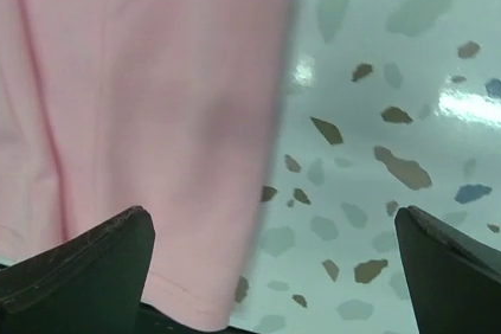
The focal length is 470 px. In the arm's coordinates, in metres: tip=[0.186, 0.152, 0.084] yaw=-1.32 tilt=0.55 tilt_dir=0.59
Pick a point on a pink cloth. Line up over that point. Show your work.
Pink cloth: at (87, 18)
Going straight down, the gripper lands at: (307, 142)
Offset right in the image ≈ -0.103 m
Offset up in the image ≈ 0.055 m
Image right, in the arm's axes = (cos(yaw), sin(yaw)) = (cos(-1.32), sin(-1.32)) = (0.248, -0.969)
Image up, in the arm's axes = (-sin(yaw), cos(yaw)) = (0.969, 0.248)
Move = offset right * image right + offset up * image up = -0.103 * (0.248, -0.969) + 0.055 * (0.969, 0.248) = (0.028, 0.113) m
Goal = tip + move = (0.186, 0.152) + (0.028, 0.113) = (0.214, 0.265) m
Length of the move = sqrt(0.028^2 + 0.113^2) = 0.116 m
Lined up already (within 0.02 m)? 0.116 >= 0.02, so no
